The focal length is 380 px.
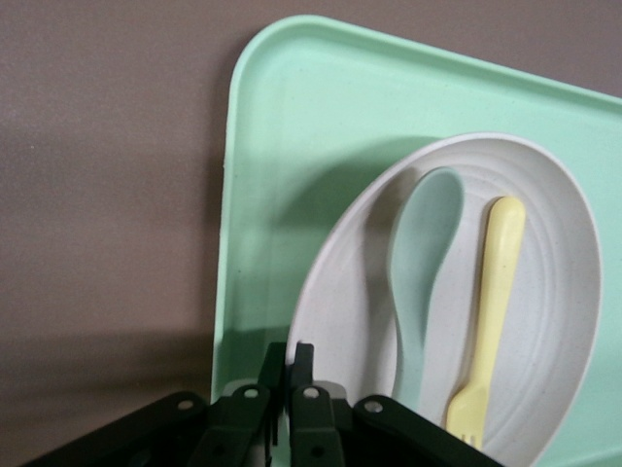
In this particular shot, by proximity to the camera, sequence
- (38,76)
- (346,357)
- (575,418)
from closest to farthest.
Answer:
(38,76) → (346,357) → (575,418)

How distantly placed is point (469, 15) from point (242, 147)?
0.131 meters

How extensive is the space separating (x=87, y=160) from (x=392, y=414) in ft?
0.443

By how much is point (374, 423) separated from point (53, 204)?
0.132 metres

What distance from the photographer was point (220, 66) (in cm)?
14.7

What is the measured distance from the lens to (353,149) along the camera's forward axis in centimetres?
16.9

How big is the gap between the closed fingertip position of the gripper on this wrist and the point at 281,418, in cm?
2.6

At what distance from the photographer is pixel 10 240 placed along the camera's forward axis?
0.436 ft

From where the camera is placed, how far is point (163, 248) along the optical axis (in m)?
0.152

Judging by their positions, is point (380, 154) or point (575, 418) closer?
point (380, 154)

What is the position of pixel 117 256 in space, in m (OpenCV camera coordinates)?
(-0.077, 0.007, 0.146)

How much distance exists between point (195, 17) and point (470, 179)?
0.135 m

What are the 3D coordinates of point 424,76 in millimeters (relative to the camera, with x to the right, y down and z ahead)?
(52, -76, 176)

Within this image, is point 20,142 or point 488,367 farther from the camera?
point 488,367

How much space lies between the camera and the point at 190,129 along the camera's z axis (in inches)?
5.80

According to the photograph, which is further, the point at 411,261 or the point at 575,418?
the point at 575,418

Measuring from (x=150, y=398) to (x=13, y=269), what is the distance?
0.242ft

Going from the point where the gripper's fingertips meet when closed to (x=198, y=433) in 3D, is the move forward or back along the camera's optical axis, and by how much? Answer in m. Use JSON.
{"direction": "back", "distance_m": 0.056}

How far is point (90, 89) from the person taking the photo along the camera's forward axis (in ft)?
0.437

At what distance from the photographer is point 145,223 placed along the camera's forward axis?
0.148 m

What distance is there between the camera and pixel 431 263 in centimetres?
16.3

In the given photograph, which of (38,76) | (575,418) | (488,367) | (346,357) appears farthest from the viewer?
(575,418)

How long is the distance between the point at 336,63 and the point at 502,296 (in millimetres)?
140

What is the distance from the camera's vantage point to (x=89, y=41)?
0.428ft

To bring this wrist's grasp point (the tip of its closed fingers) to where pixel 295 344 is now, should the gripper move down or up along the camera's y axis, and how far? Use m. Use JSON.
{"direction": "up", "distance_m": 0.020}

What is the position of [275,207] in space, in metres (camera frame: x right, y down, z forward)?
(-0.016, -0.013, 0.160)

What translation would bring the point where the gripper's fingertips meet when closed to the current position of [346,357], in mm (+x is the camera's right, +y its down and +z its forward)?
(25, -8, 8)
